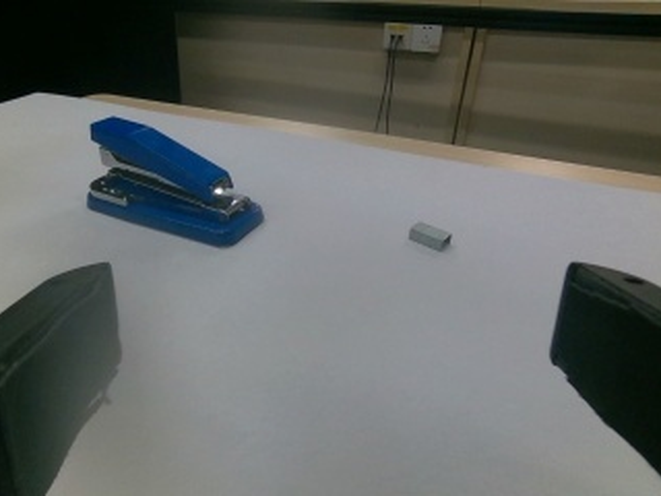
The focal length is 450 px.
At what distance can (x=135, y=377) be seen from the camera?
0.19 m

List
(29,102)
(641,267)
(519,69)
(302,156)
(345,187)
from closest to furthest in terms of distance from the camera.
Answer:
(641,267), (345,187), (302,156), (29,102), (519,69)

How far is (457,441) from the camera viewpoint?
0.18 meters

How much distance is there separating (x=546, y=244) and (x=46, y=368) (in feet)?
0.98

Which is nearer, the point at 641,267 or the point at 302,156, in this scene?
the point at 641,267

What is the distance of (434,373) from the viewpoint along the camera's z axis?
0.21 m

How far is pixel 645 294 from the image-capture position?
7.7cm

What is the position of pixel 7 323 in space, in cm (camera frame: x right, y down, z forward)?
(-4.8, 1.1, 6.2)

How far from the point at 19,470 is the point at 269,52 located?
5.396 feet

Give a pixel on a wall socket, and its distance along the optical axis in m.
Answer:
(412, 38), 1.381 m

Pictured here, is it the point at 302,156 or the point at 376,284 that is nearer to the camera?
the point at 376,284

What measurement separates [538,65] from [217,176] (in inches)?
52.51

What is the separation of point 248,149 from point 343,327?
0.26 m

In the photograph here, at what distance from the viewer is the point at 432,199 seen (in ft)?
1.15

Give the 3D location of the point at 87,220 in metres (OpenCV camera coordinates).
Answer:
(-0.174, -0.020, 0.307)

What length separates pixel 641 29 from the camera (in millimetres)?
1232

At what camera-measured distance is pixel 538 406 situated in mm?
193

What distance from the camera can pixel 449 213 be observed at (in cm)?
33.3
